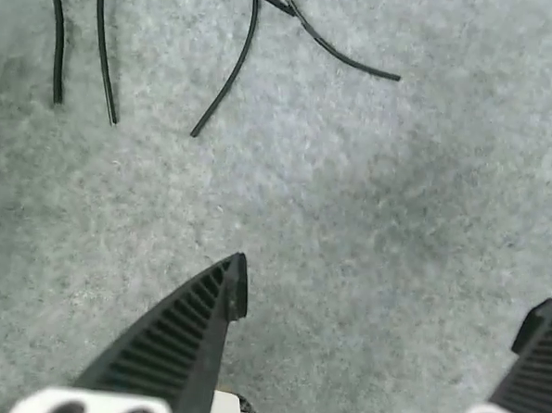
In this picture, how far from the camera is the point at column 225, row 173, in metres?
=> 0.260 metres.
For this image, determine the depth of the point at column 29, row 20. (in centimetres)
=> 24.5 centimetres.
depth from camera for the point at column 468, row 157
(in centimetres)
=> 27.4 centimetres.
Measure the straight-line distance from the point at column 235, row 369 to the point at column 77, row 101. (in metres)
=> 0.187 metres.
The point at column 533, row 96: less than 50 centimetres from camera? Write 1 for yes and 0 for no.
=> 1
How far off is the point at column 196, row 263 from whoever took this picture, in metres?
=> 0.259 metres.
